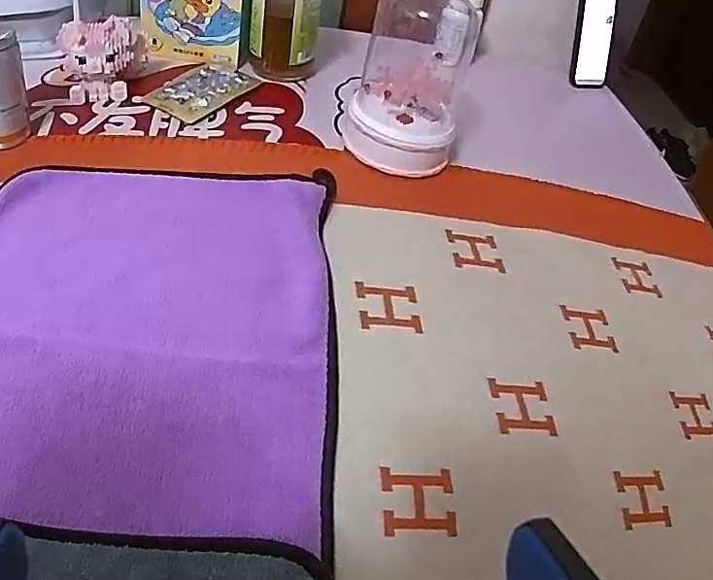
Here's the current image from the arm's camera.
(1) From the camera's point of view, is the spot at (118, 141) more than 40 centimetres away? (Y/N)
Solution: Y
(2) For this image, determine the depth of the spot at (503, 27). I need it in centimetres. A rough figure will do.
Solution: 77 centimetres
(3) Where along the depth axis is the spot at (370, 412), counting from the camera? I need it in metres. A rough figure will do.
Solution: 0.38 metres
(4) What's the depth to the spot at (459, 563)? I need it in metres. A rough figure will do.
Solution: 0.32 metres
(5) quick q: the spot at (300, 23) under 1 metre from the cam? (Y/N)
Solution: Y
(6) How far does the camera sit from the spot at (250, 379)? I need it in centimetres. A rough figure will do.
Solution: 37 centimetres
